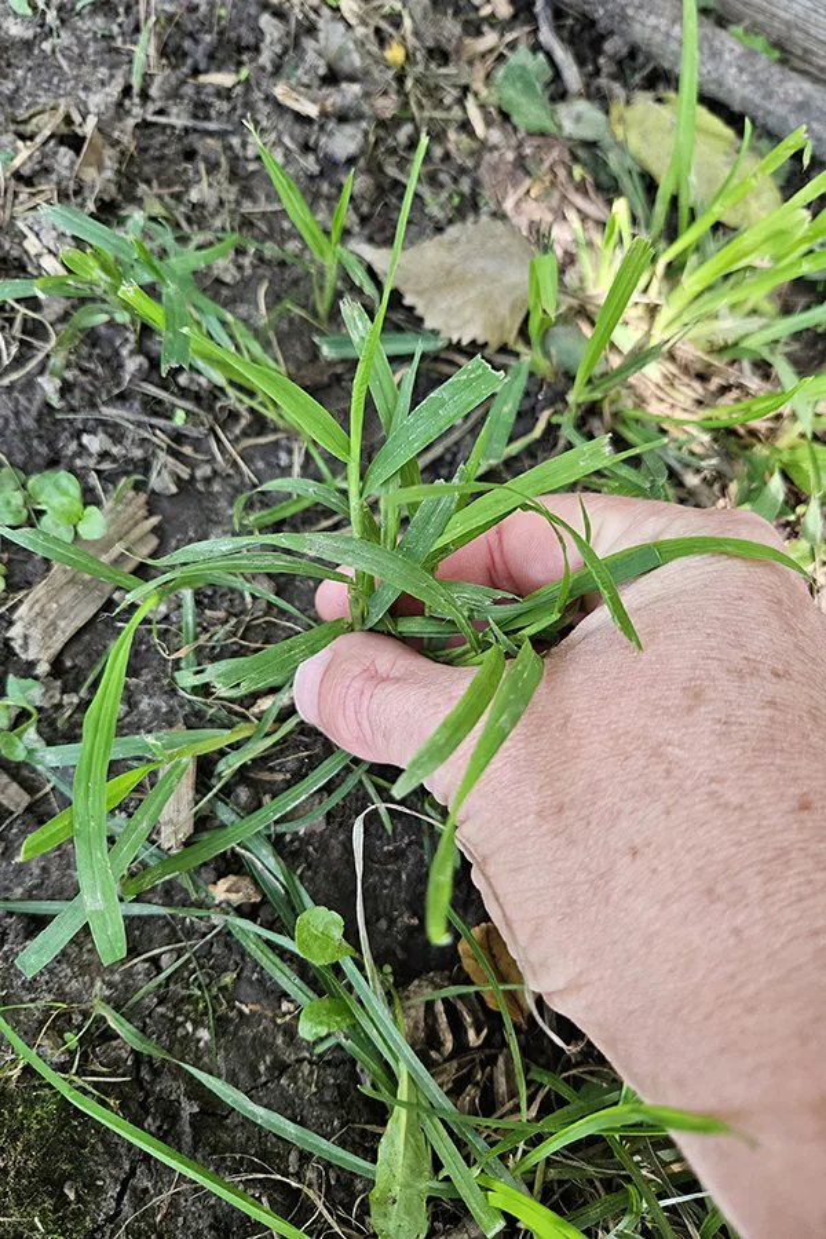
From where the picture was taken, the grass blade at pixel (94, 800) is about 196 mm away.
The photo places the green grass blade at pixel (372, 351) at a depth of 189 mm.
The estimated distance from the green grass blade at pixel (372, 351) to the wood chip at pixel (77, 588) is 110 mm.
